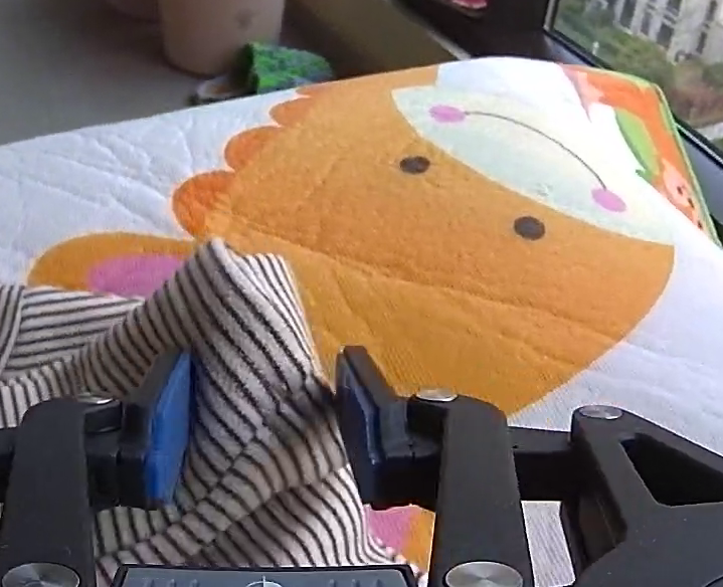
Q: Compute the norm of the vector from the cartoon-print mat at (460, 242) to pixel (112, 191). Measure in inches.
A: around 5.5 inches
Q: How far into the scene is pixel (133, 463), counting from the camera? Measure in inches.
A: around 3.7 inches
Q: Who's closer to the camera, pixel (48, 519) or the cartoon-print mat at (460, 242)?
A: pixel (48, 519)
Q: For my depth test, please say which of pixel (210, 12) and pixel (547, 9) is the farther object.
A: pixel (210, 12)
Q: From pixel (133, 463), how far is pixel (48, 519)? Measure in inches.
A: around 0.9 inches
